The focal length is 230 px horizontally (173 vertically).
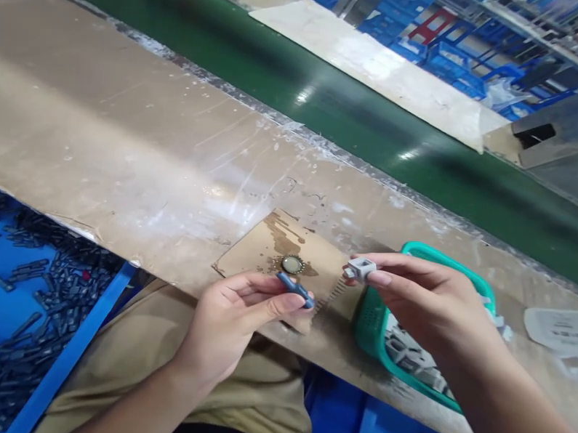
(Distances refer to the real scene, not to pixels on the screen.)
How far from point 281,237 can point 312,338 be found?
15.9 centimetres

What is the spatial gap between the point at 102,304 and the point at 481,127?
1226mm

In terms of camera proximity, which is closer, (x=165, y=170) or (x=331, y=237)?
(x=165, y=170)

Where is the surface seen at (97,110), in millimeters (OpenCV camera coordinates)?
(-268, -204, 260)

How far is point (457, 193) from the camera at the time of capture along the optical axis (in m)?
0.637

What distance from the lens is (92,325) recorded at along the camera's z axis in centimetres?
24.8

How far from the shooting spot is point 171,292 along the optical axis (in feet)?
0.973

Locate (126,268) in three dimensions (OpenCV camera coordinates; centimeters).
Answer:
(-22.9, 10.2, 28.6)

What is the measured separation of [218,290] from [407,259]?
170 mm

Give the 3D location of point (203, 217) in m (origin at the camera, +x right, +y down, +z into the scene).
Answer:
(-0.111, 0.003, 0.284)

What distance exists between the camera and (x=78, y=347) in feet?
0.768

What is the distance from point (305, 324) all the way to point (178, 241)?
0.193 meters

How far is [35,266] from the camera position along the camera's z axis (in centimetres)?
29.8

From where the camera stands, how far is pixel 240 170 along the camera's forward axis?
0.348 m

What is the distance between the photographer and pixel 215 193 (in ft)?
1.011

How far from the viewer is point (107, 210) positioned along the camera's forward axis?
222 millimetres

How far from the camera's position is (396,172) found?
555 mm

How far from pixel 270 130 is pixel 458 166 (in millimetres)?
519

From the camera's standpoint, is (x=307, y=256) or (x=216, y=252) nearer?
(x=216, y=252)

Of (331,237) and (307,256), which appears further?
(331,237)

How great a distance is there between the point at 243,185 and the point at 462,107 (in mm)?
978
